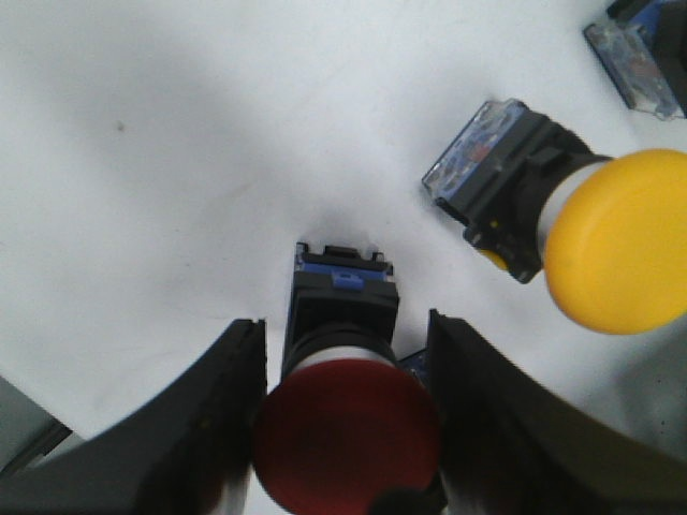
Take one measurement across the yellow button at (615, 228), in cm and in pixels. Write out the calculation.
Physical size ≈ 3.5 cm
Endpoints: (615, 160), (615, 333)
Apparent size = 333 - 160 = 173 px
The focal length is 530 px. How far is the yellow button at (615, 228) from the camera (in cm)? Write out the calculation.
Depth = focal length * physical size / apparent size = 530 * 3.5 / 173 = 10.7 cm
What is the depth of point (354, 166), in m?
0.16
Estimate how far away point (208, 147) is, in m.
0.15
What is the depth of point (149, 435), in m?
0.07
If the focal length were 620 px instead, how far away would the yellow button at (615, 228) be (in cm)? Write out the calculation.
Depth = focal length * physical size / apparent size = 620 * 3.5 / 173 = 12.5 cm
